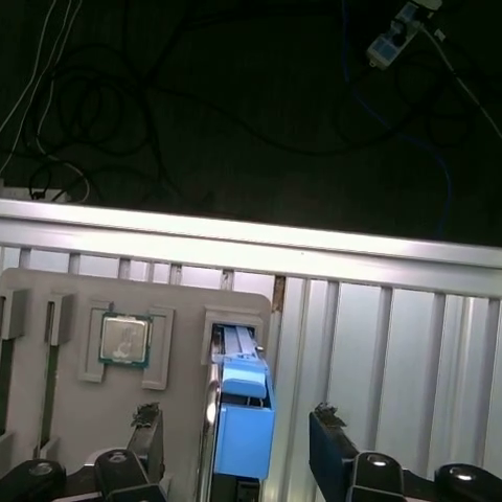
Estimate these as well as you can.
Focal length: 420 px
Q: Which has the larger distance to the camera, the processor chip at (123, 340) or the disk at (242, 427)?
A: The processor chip.
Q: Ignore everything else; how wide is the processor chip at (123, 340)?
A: ~3.6 centimetres.
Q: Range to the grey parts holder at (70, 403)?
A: ~31.3 centimetres.
